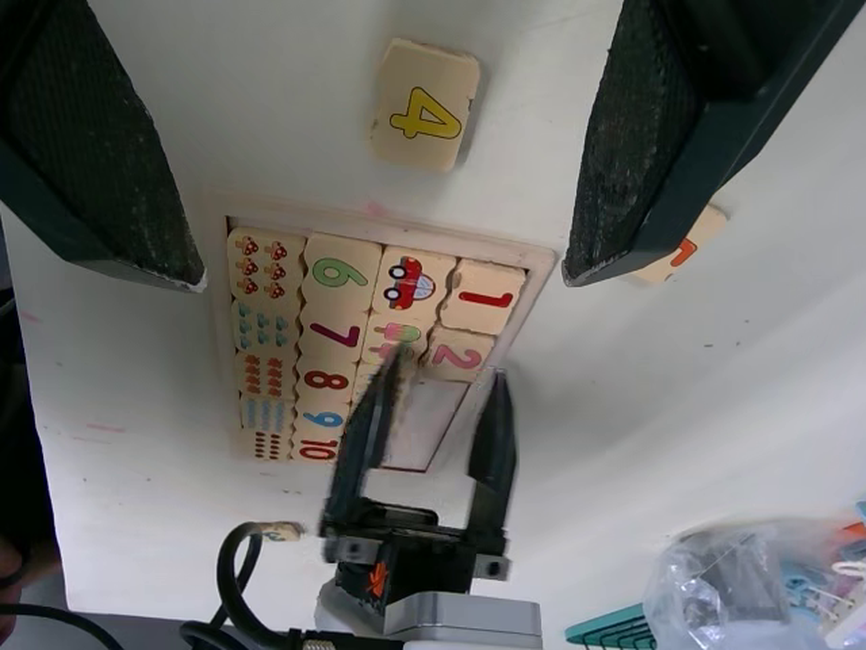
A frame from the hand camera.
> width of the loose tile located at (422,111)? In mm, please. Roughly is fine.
27 millimeters.
